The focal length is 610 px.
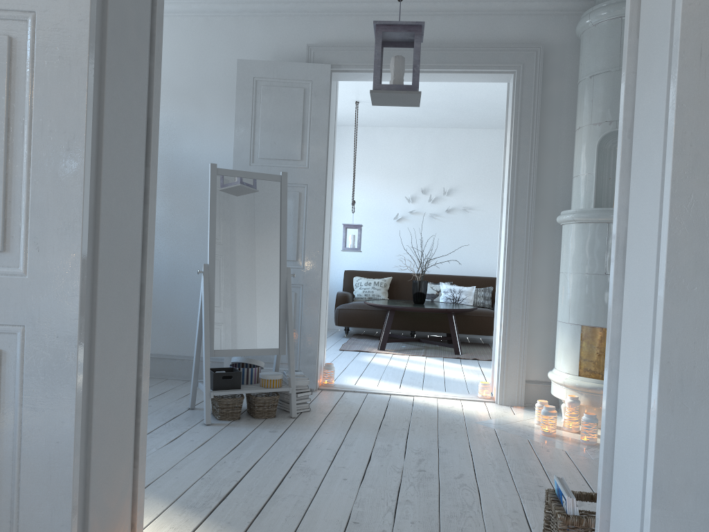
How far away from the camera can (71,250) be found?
1.42 meters

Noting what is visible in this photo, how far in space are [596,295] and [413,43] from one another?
1918 mm

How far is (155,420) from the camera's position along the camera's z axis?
3.47 meters

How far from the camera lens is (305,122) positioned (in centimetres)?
438

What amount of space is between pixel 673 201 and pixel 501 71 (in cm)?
334

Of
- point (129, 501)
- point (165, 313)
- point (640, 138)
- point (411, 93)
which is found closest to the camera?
point (640, 138)

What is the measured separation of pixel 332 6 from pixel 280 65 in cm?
56

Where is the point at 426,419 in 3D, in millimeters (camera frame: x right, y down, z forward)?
(443, 878, 3793)

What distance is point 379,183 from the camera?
27.6ft

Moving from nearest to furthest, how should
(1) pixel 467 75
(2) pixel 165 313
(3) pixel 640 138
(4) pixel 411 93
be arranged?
(3) pixel 640 138
(4) pixel 411 93
(1) pixel 467 75
(2) pixel 165 313

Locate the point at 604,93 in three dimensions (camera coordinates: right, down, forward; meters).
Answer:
(1.52, -1.12, 3.74)

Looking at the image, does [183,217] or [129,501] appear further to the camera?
[183,217]

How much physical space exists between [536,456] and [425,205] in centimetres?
552

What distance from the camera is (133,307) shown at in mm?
1683

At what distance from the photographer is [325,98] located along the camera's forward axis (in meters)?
4.37

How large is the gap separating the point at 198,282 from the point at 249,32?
1892mm

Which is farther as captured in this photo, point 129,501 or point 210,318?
point 210,318

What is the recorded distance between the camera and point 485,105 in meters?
7.05

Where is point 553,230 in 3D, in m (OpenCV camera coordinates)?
(1.39, -0.33, 4.28)

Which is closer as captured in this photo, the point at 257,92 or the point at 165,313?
the point at 257,92

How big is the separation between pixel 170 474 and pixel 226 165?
2.57 m

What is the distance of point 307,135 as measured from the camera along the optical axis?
4388mm

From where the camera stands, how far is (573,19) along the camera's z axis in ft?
13.9
